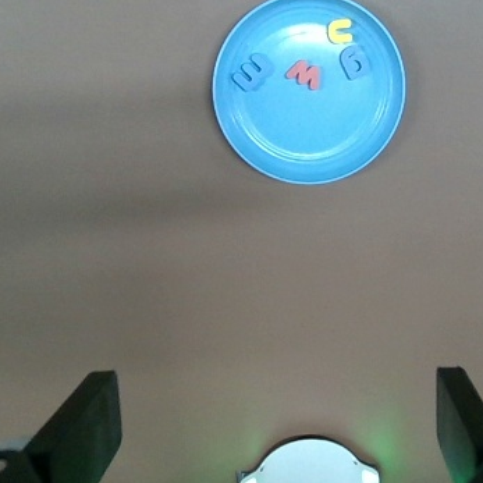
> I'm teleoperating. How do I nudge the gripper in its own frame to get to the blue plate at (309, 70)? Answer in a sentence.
Shift 0.009 meters to the right, 0.128 meters up and 0.418 meters forward.
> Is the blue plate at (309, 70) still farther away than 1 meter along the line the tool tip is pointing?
No
